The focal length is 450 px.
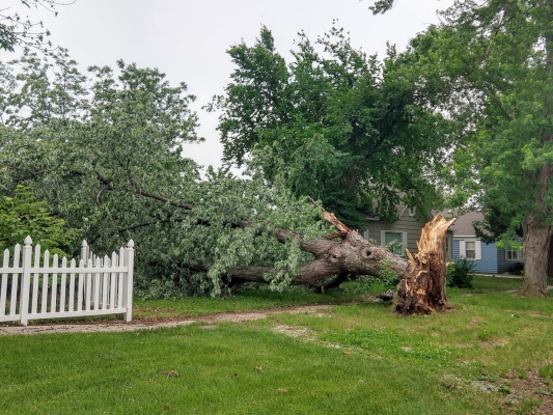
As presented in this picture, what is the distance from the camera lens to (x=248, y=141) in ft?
62.9

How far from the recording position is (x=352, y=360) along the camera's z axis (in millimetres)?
5206

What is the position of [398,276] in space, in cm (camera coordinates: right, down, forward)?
(276, 155, 1005)

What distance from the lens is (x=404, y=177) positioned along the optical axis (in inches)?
793

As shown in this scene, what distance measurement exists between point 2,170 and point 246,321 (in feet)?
20.6

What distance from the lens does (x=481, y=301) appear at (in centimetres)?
1197

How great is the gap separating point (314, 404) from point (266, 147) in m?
8.88

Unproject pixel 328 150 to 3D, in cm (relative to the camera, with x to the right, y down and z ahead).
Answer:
(178, -194, 1534)

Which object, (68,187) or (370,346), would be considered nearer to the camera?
(370,346)

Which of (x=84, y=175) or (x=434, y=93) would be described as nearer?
(x=84, y=175)

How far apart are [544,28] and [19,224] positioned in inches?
555

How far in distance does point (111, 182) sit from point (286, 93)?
9.59 m

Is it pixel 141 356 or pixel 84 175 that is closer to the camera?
pixel 141 356

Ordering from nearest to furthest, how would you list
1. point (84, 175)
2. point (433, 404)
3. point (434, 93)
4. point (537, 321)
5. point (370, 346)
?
point (433, 404) < point (370, 346) < point (537, 321) < point (84, 175) < point (434, 93)

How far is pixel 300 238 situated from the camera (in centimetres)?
1085

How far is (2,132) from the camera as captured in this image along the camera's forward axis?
10459 mm

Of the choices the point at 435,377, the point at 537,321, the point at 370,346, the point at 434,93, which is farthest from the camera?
the point at 434,93

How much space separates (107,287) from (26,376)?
3.10m

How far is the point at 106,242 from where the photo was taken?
10.7m

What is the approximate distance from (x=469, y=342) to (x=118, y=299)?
5.55 m

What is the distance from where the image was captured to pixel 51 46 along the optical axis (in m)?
5.14

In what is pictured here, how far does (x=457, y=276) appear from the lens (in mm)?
16570

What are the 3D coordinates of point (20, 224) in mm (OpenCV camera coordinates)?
(-4665, 312, 8207)
